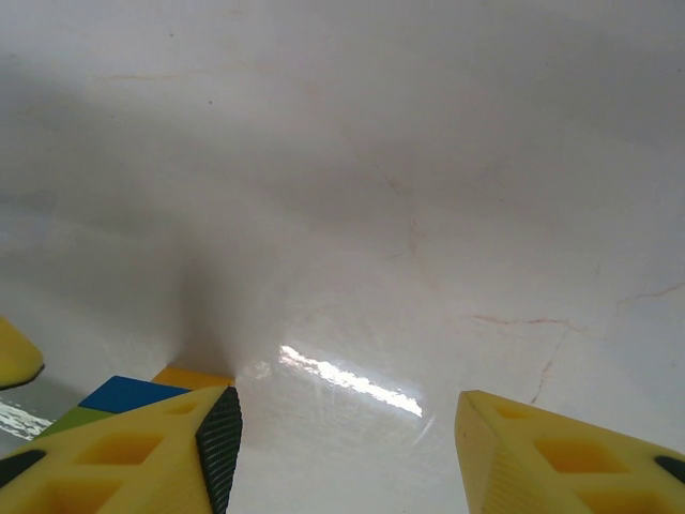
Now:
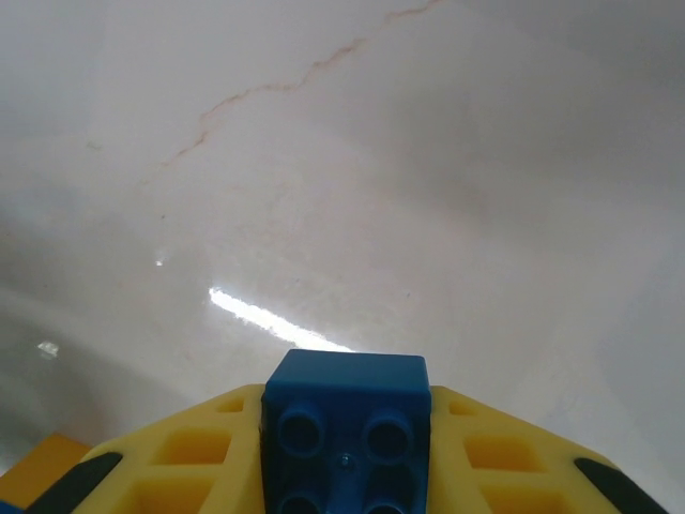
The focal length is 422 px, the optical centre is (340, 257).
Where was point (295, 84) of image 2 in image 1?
out of view
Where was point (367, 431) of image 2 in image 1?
moved
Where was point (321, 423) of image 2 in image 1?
moved
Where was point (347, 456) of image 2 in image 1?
moved
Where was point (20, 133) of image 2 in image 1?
out of view
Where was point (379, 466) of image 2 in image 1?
moved
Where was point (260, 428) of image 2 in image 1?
on the gripper
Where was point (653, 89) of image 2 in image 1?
out of view
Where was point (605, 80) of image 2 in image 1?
out of view
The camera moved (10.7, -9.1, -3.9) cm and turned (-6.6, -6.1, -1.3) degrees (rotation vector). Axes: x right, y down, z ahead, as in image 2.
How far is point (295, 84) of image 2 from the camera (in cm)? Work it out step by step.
In image 1: out of view, so can't triangulate
Depth by eye ≈ 14.4 cm
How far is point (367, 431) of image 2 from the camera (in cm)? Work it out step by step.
In image 1: it moved, so can't triangulate
Depth by eye ≈ 7.5 cm
